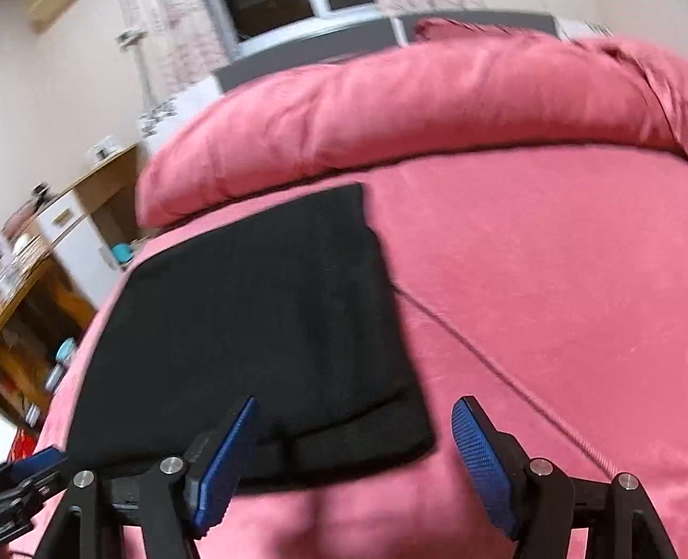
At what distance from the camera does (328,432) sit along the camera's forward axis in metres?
0.130

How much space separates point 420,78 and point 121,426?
1.872 feet

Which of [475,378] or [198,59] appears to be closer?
[475,378]

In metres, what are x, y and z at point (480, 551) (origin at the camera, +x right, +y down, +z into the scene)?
(0.065, 0.129, 0.106)

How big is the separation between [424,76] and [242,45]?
163.0 centimetres

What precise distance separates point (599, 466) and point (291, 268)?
224 millimetres

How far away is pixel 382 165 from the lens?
0.529 metres

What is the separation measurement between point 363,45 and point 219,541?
1.806 meters

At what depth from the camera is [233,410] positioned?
9.8 centimetres

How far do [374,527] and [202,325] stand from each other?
16.2 cm

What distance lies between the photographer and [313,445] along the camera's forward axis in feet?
0.426

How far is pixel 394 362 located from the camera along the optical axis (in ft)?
0.438

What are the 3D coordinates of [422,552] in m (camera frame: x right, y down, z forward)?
(0.037, 0.133, 0.115)

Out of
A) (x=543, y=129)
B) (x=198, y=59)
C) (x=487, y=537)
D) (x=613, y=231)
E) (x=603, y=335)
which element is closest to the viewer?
(x=487, y=537)

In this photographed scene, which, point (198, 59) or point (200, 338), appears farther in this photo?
point (198, 59)

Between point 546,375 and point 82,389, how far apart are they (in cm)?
35.4

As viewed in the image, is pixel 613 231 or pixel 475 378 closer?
pixel 475 378

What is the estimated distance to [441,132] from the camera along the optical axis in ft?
1.528

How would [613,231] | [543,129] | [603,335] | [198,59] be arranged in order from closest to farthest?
[603,335] < [613,231] < [543,129] < [198,59]

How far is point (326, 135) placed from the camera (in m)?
0.489

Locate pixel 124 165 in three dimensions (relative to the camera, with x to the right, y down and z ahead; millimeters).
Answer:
(-1400, -760, 1665)

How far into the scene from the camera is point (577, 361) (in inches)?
6.64

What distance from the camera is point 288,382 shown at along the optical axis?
5.81 inches
